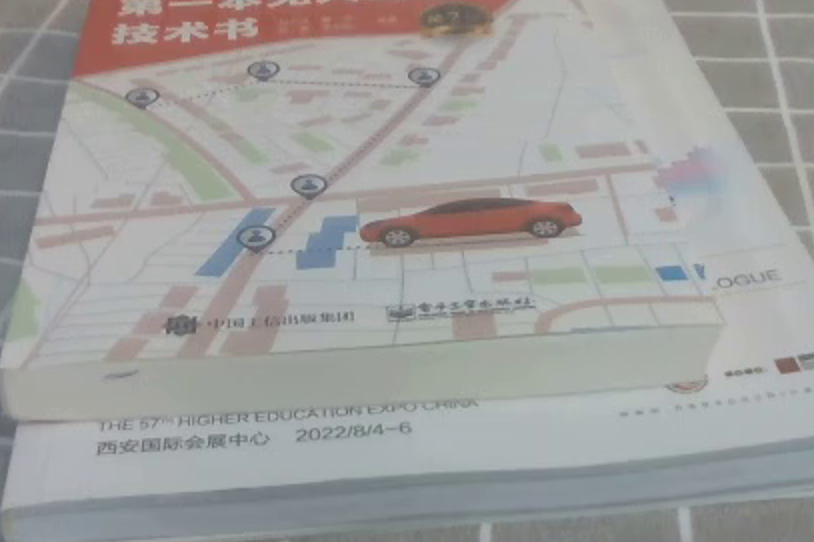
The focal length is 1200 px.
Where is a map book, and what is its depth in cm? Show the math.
Pixel: (347, 183)
Endpoints: (43, 192), (708, 158)
Apparent size = √((708 - 43)² + (192 - 158)²) = 666 px
True size ≈ 19.8 cm
Distance = focal length × true size / apparent size = 1200 × 19.8 / 666 = 35.7 cm
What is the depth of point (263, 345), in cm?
28.9
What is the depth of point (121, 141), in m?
0.360
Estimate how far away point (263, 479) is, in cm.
28.2
